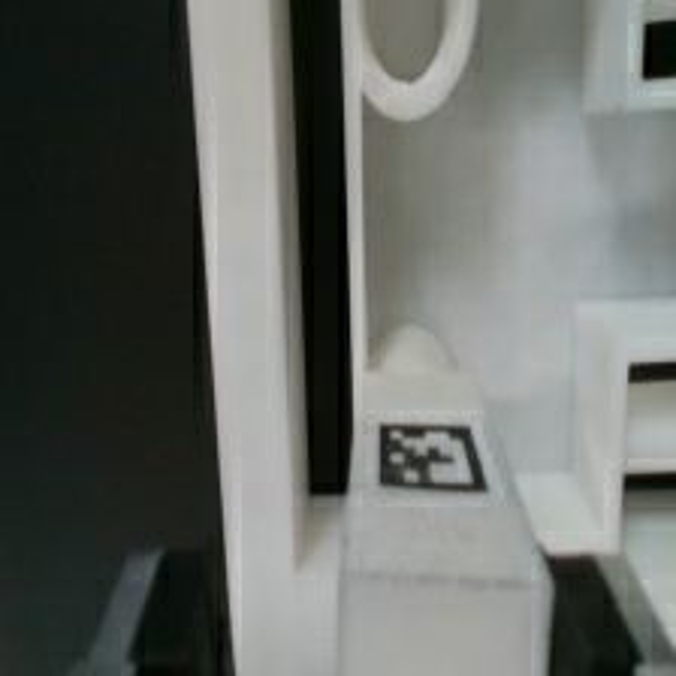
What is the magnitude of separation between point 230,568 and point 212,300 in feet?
0.146

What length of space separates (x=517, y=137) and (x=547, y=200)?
0.047ft

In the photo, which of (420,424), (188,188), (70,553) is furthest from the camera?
(70,553)

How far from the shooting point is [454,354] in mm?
152

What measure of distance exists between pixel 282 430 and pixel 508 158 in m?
0.081

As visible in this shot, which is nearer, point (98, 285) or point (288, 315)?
point (288, 315)

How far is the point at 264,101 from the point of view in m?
0.119

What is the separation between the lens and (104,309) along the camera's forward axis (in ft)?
0.528

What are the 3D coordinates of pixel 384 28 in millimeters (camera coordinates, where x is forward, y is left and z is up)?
(140, -12, 50)

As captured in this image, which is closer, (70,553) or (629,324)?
(629,324)

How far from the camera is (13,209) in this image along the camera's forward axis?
0.519ft

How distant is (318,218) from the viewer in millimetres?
151

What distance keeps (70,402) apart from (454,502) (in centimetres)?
14.1

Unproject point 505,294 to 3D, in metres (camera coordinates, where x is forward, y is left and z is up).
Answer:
(0.149, -0.051, 0.007)

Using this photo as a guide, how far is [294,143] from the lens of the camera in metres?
0.145

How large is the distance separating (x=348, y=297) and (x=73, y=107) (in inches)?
3.69

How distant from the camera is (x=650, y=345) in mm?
128

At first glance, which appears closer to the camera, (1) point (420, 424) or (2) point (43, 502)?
(1) point (420, 424)

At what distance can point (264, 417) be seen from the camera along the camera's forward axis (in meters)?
0.131

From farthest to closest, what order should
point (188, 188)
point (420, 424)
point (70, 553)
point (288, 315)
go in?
point (70, 553) → point (188, 188) → point (288, 315) → point (420, 424)

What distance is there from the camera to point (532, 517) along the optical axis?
146mm

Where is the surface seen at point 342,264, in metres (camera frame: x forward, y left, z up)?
(0.152, 0.000, 0.012)

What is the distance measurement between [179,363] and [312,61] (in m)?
0.072
